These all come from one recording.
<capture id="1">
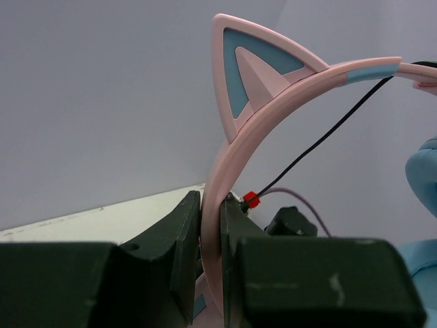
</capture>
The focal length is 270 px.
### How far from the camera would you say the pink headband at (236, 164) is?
Estimated at 119 mm.

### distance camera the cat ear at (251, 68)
That's 110 mm.

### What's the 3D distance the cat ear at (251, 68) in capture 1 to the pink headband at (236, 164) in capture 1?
About 41 mm apart.

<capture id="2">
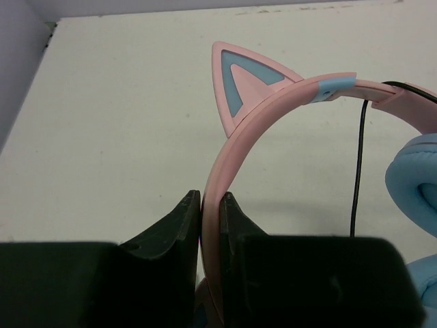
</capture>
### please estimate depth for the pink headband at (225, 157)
The camera is 125 mm from the pink headband at (225, 157).

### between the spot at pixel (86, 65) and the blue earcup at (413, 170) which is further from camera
That's the spot at pixel (86, 65).

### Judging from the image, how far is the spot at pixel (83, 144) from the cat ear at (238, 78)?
It's about 356 mm.

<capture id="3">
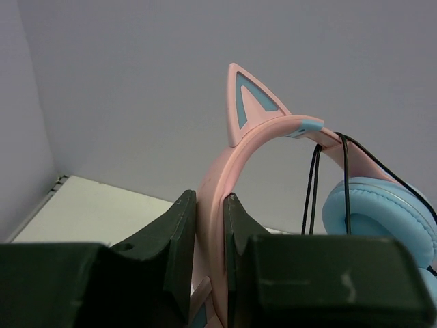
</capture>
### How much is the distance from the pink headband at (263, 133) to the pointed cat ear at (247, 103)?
approx 20 mm

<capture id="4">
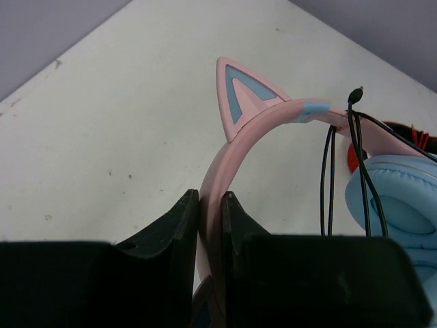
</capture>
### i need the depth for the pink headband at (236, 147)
It's about 140 mm away.

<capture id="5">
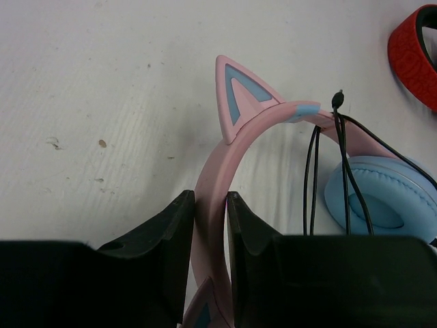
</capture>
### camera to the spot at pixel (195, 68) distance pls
I'd say 211 mm.

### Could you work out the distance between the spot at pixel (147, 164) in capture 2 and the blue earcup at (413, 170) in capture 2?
~318 mm

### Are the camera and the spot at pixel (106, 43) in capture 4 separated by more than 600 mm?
no

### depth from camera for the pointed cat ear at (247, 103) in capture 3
Looks like 154 mm.

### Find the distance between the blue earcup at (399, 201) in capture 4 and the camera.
That's 193 mm.

